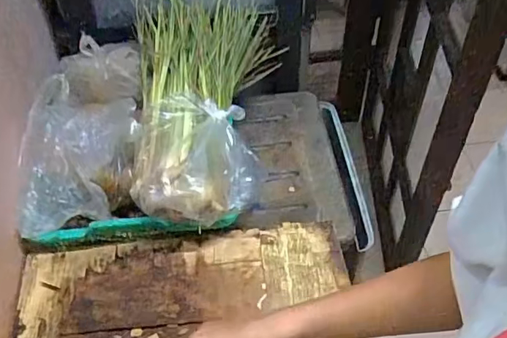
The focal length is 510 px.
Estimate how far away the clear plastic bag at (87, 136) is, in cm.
75.5
